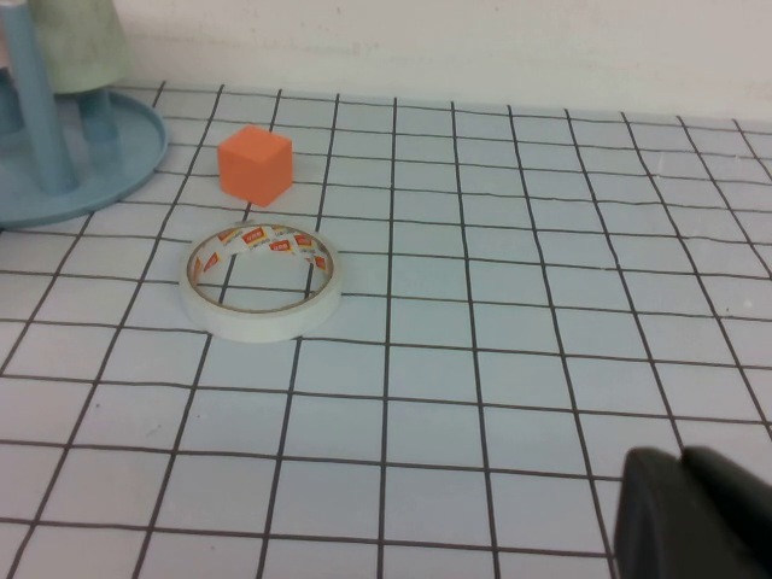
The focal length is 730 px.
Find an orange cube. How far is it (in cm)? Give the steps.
Location: (253, 157)
Edges: (255, 127), (255, 204)
Span in pixels = 204 - 127 = 77 px
True span ≈ 5.4 cm
Distance from the camera = focal length × true span / span in pixels = 730 × 5.4 / 77 = 51.2 cm
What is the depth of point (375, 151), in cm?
56.9
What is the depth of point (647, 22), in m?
0.601
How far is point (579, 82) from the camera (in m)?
0.634
